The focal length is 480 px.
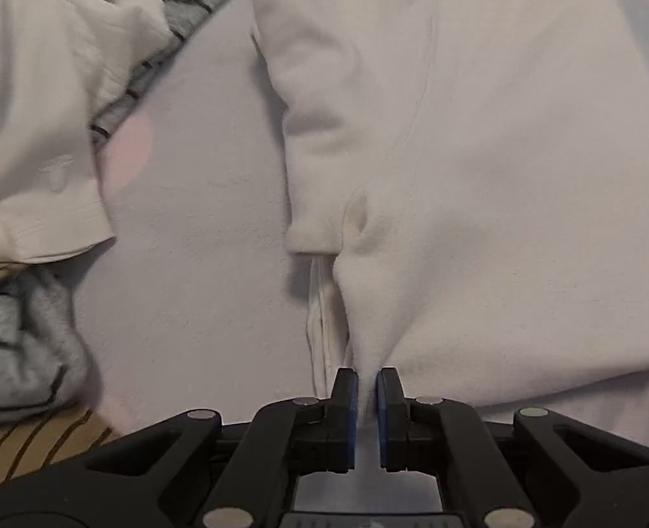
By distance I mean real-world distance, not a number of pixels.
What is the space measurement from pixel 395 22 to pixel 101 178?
0.577ft

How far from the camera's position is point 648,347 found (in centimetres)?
17.5

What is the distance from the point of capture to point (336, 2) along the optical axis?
234 mm

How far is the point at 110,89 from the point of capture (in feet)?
0.725

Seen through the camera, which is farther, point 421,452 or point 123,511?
point 421,452

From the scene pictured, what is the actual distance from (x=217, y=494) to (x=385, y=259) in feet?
0.351

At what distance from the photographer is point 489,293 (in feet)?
0.560

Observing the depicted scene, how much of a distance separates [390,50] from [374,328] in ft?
0.467

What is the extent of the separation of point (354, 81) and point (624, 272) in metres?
0.148

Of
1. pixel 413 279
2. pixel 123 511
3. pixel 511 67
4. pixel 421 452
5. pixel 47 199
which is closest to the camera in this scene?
pixel 123 511

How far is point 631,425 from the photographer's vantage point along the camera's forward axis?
0.686ft

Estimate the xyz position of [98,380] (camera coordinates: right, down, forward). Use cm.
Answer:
(-10.3, 5.2, 19.4)

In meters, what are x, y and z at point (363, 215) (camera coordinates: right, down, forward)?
(0.014, -0.017, 0.165)

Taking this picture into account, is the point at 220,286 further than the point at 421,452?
Yes

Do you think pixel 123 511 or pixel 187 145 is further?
pixel 187 145

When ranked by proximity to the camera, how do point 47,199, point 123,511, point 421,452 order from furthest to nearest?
point 47,199 > point 421,452 > point 123,511

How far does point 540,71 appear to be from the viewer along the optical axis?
22.2 cm

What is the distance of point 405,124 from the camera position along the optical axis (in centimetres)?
19.0

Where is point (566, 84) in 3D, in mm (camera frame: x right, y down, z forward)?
(129, -97, 220)

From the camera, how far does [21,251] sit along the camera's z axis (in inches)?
6.83

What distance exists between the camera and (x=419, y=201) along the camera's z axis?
169 mm

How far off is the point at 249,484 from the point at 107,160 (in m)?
0.210

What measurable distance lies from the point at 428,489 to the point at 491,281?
9.9 cm
